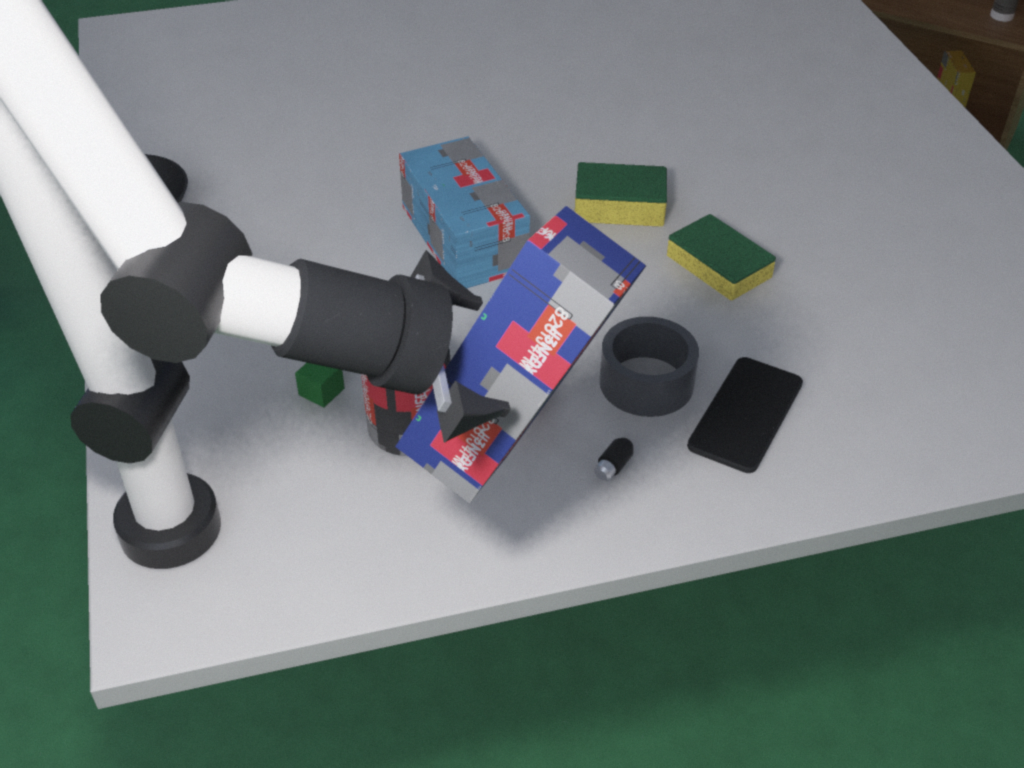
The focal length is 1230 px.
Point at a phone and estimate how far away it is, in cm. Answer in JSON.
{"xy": [745, 415], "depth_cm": 121.0}
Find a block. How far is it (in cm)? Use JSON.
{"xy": [319, 383], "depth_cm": 120.4}
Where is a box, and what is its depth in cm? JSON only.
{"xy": [524, 345], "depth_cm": 82.8}
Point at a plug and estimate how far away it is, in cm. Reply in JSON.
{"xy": [614, 458], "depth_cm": 114.9}
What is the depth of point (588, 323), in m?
0.801
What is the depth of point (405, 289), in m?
0.818
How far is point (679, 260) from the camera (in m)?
1.384
